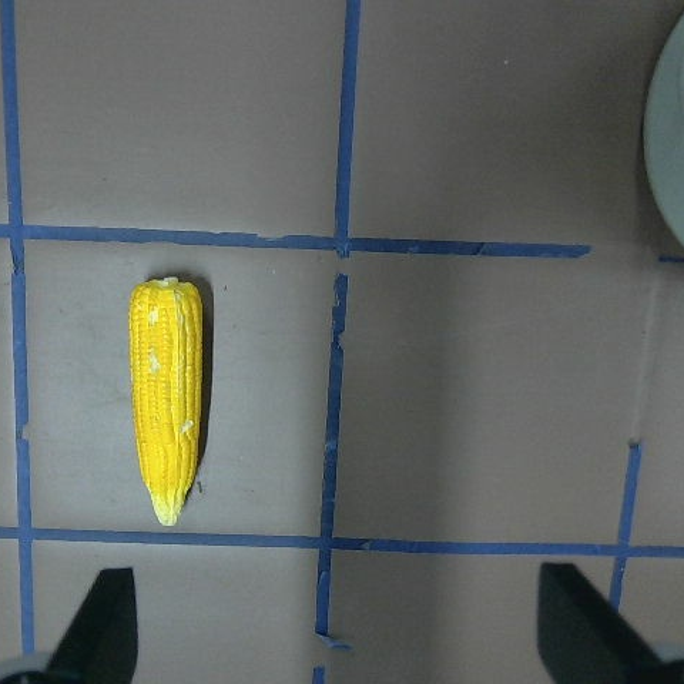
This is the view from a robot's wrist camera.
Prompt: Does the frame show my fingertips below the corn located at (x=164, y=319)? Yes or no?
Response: yes

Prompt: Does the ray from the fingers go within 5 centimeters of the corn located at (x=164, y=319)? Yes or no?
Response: no

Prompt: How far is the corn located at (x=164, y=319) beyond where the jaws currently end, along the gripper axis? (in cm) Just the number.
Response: 29.0

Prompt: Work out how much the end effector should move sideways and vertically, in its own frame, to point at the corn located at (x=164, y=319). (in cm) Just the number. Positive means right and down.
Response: [-9.3, -4.2]

